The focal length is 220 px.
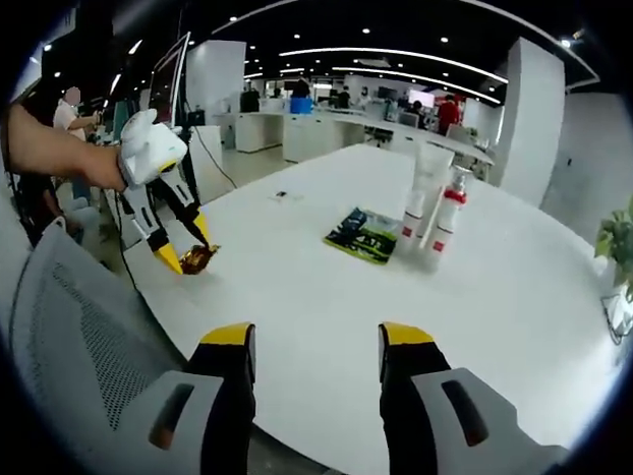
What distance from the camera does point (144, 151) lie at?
0.500 feet

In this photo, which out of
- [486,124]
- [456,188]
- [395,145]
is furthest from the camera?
[486,124]

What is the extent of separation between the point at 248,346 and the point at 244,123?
3754 millimetres

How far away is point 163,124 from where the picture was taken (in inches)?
6.80

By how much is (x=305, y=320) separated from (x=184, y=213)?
0.719 feet

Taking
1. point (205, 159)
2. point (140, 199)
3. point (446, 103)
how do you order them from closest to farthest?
point (140, 199)
point (205, 159)
point (446, 103)

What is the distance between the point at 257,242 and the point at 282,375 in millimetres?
231

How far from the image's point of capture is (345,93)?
4433 mm

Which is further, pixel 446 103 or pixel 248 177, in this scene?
pixel 446 103

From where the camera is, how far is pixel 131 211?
0.609 ft

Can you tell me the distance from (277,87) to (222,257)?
5.465m

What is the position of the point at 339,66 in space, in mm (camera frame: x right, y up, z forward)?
(611, 4540, 4366)

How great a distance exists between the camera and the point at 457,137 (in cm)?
283.9

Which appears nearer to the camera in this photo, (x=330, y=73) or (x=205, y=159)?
(x=205, y=159)

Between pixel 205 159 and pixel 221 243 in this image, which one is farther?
pixel 205 159

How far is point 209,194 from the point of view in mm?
1912

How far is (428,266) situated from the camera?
1.028 ft

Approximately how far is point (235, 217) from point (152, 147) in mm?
268

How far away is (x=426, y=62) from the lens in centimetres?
339.1

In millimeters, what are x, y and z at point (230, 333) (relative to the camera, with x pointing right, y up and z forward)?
(-42, -47, 92)

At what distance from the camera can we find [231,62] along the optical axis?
10.159 feet

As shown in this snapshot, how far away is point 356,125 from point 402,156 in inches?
91.15

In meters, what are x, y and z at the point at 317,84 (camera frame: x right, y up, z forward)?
(0.013, 3.960, 4.568)
